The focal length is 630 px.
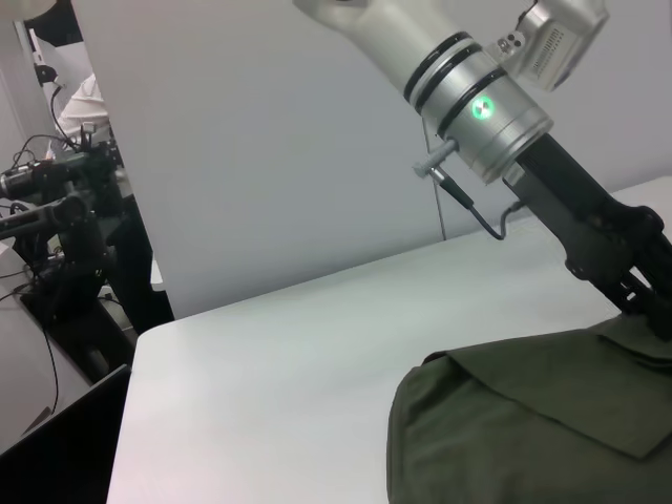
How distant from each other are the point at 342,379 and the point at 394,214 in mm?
368

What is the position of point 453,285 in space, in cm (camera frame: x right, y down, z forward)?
(12.8, 3.6, 73.6)

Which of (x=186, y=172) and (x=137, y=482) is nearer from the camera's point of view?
(x=137, y=482)

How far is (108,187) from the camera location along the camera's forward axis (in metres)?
1.924

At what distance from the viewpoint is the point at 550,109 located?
0.901 metres

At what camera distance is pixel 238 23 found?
2.529 ft

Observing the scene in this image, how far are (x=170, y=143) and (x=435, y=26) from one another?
42.3 cm

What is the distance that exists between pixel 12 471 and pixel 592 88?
2.816 ft

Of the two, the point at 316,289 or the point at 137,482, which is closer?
the point at 137,482

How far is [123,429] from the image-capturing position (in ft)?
1.898

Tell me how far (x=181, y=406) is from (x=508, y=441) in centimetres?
31.3

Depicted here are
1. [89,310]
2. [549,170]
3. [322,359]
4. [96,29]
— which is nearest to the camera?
[549,170]

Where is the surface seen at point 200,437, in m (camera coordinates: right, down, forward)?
(-0.119, 0.154, 0.535)

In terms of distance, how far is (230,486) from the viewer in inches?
18.08

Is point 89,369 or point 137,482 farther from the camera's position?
point 89,369

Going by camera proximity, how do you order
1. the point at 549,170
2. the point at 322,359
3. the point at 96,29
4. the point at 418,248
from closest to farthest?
the point at 549,170, the point at 322,359, the point at 96,29, the point at 418,248

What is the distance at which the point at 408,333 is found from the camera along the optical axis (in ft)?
2.091

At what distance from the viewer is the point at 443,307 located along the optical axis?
679mm

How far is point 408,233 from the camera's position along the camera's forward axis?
909 mm

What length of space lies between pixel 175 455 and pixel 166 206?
394 mm

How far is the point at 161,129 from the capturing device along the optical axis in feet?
2.606

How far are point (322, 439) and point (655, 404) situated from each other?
23.5 centimetres

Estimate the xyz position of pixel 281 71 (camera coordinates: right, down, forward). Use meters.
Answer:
(-0.076, -0.228, 0.800)
